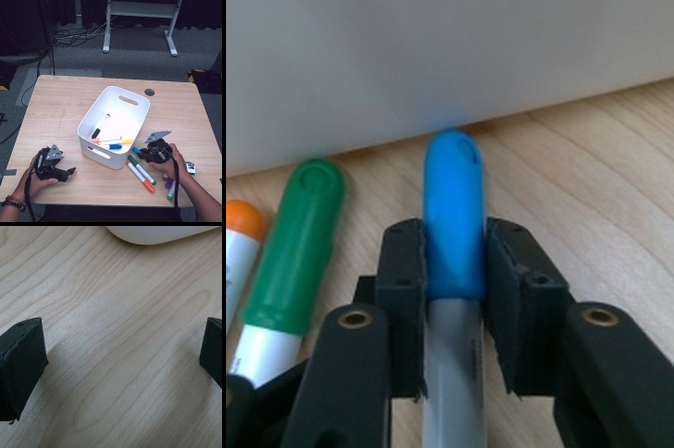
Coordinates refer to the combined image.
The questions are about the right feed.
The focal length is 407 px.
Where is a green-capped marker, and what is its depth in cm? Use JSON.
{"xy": [299, 247], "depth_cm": 10.2}
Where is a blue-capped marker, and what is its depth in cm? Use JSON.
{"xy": [454, 215], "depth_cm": 9.1}
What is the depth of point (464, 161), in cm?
9.5
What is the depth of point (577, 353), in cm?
6.1
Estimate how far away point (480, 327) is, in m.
0.085
